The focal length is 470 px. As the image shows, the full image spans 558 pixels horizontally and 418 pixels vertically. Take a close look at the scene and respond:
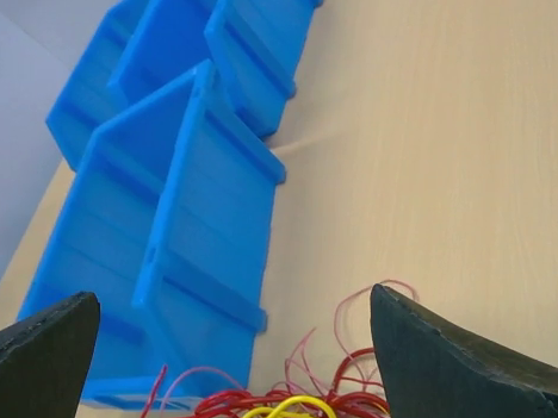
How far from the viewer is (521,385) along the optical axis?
0.241 feet

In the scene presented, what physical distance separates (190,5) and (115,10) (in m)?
0.152

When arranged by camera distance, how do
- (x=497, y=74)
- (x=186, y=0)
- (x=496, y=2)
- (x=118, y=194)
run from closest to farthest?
(x=497, y=74) → (x=496, y=2) → (x=118, y=194) → (x=186, y=0)

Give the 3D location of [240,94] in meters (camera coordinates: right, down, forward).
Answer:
(-0.034, -0.098, 0.409)

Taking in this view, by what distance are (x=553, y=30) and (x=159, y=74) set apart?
14.32 inches

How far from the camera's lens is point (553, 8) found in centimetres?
33.9

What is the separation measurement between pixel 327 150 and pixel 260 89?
0.089m

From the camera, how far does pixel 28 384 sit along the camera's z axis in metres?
0.096

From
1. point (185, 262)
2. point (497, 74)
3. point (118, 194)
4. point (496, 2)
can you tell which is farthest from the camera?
point (118, 194)

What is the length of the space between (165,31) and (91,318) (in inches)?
18.19

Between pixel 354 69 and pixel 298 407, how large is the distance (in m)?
0.305

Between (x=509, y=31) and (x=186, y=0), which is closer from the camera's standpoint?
(x=509, y=31)

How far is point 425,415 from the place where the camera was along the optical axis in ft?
0.338

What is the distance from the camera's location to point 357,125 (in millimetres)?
395

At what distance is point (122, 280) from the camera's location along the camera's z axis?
412mm

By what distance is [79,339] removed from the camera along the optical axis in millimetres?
126

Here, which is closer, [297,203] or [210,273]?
[210,273]

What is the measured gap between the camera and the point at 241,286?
335 millimetres

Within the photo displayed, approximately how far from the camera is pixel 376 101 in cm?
39.7

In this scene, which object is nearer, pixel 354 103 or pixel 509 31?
pixel 509 31

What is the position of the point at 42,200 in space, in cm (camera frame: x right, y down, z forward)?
(-39.8, -1.5, 76.8)

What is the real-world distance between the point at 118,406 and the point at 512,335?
276mm

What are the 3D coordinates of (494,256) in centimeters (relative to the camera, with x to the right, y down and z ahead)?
(11.9, 2.7, 26.7)
